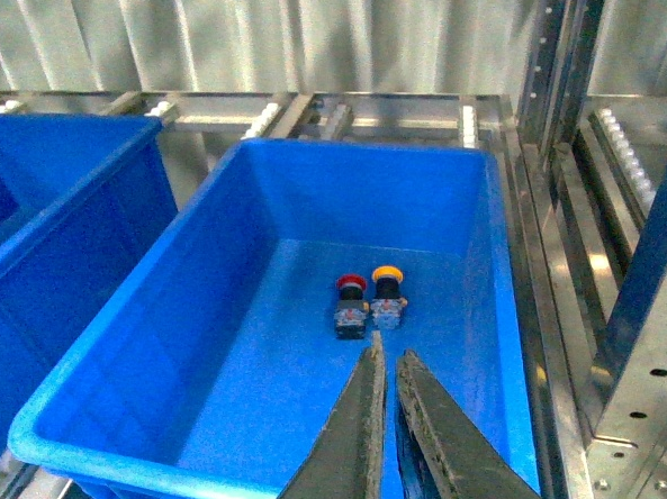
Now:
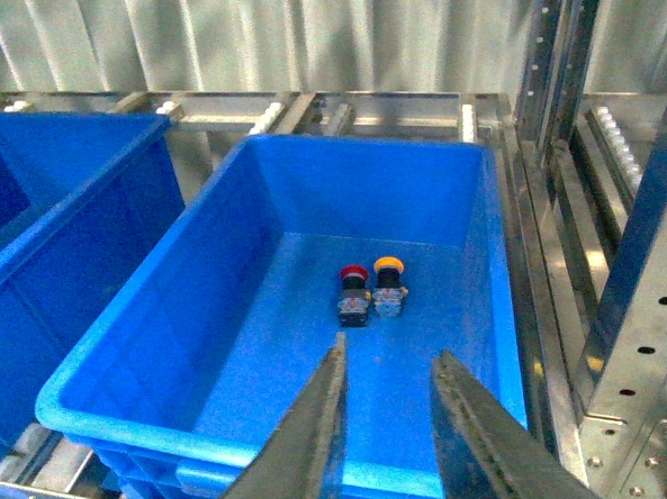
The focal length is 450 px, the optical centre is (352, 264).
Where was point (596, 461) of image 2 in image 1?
[603, 484]
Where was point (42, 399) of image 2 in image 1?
[15, 428]
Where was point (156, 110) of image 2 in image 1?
[151, 111]
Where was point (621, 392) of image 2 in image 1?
[631, 415]
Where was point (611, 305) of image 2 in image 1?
[622, 325]
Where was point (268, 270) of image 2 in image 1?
[263, 278]
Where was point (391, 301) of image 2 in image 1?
[390, 313]
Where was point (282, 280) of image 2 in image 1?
[278, 288]
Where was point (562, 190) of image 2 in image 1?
[566, 194]
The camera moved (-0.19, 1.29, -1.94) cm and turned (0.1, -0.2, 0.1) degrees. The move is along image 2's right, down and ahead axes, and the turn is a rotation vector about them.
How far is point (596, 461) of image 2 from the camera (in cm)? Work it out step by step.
In image 1: (603, 484)
Lens distortion: small
Without the rotation = (603, 484) rotated by (-0.1, 0.2, -0.1) degrees = (606, 485)
Parallax in y = 485 - 461 = 24 px
Pixels from centre = 485 - 264 = 221 px
Depth = (focal length * move down - pixels from centre * move ahead) / parallax = (450 * 1.29 - 221 * (-1.94)) / 24 = (580.5 - (-428.74)) / 24 = 1009.24 / 24 = 42.1 cm
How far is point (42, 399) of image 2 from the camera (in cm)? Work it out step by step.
In image 1: (15, 428)
Lens distortion: small
Without the rotation = (15, 428) rotated by (-0.1, 0.2, -0.1) degrees = (18, 429)
Parallax in y = 429 - 399 = 30 px
Pixels from centre = 429 - 264 = 165 px
Depth = (focal length * move down - pixels from centre * move ahead) / parallax = (450 * 1.29 - 165 * (-1.94)) / 30 = (580.5 - (-320.1)) / 30 = 900.6 / 30 = 30.0 cm
